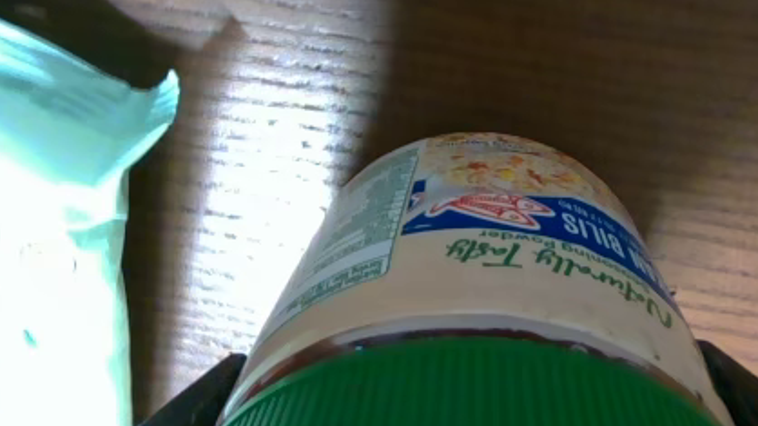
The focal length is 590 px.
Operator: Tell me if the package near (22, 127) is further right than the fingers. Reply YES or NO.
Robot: NO
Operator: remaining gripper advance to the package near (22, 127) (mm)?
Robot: ~12 mm
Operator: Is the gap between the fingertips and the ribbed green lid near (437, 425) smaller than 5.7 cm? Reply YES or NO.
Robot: YES
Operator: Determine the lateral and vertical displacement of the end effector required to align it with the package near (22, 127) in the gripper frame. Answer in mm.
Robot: left by 66 mm, up by 42 mm
